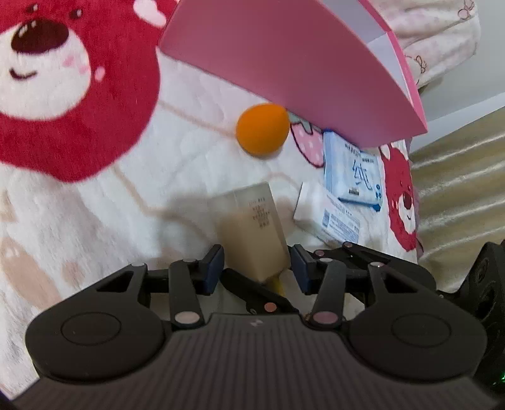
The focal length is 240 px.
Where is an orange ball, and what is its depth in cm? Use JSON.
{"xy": [264, 124], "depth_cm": 16.2}
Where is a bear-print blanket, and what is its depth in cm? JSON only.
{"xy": [118, 144], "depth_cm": 12.6}
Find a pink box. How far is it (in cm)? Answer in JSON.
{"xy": [328, 60], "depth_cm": 15.3}
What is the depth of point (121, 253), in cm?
11.5
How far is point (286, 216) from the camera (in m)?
0.204
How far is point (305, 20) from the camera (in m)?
0.119
